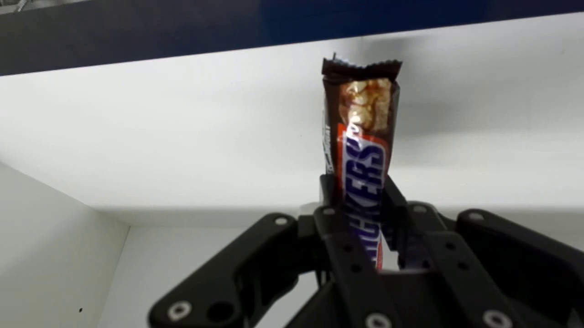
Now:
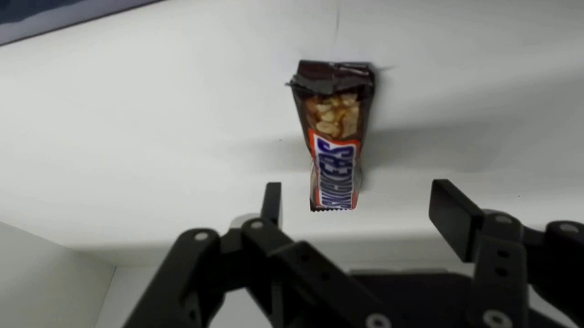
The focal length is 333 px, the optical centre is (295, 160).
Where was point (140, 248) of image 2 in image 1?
[157, 211]
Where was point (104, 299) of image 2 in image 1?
[118, 253]
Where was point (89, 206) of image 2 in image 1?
[126, 173]
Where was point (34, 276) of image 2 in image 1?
[65, 230]
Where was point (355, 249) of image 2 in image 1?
hidden
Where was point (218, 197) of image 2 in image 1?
[239, 171]
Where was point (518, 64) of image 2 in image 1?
[465, 97]
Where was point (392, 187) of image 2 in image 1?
hidden
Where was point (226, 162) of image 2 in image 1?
[253, 145]
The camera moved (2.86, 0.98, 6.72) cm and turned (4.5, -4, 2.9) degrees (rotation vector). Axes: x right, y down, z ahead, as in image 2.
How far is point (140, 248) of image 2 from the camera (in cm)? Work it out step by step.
In image 1: (157, 211)
Lens distortion: small
With the camera's turn undone = (157, 211) rotated by (-4.5, 4, -2.9) degrees = (185, 243)
Parallax in x = 185 − 140 = 45 px
Pixels from centre = 185 − 295 = -110 px
Depth = (focal length × move right − pixels from centre × move ahead) / parallax = (333 × 2.86 − (-110) × 6.72) / 45 = (952.38 − (-739.2)) / 45 = 1691.58 / 45 = 37.6 cm
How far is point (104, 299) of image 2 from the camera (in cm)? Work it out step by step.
In image 1: (118, 253)
Lens distortion: small
With the camera's turn undone = (118, 253) rotated by (-4.5, 4, -2.9) degrees = (148, 287)
Parallax in x = 148 − 104 = 44 px
Pixels from centre = 148 − 295 = -147 px
Depth = (focal length × move right − pixels from centre × move ahead) / parallax = (333 × 2.86 − (-147) × 6.72) / 44 = (952.38 − (-987.84)) / 44 = 1940.22 / 44 = 44.1 cm
